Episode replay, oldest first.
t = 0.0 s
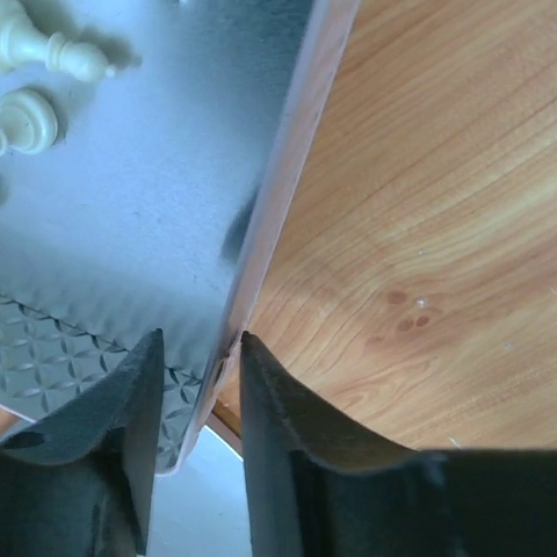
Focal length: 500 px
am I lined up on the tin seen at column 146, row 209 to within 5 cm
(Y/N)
Y.
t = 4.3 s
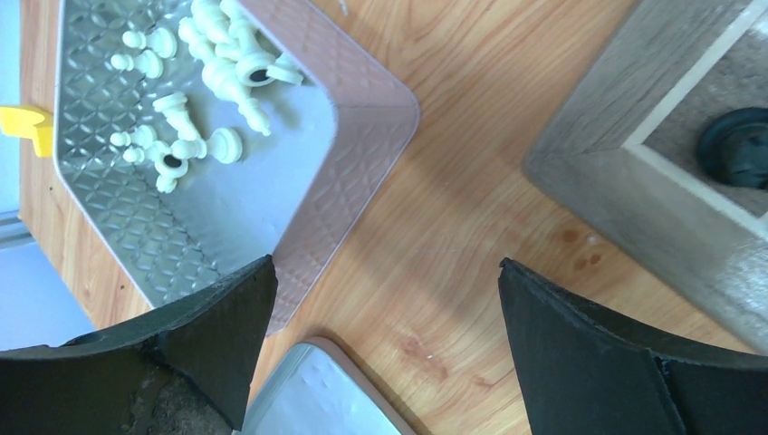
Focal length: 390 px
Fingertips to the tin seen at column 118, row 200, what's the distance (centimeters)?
21 cm.
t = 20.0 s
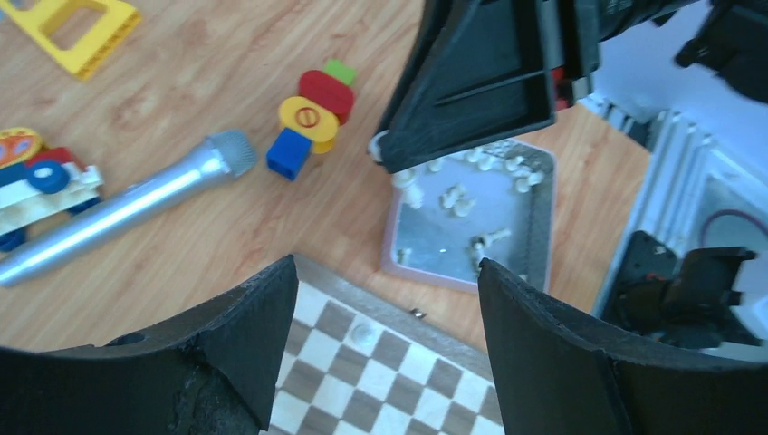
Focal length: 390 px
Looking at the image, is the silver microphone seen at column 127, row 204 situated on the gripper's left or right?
Left.
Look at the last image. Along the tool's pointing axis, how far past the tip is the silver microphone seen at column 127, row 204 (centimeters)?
15 cm.
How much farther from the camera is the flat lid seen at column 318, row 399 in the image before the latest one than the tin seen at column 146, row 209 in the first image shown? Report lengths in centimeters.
7 cm.
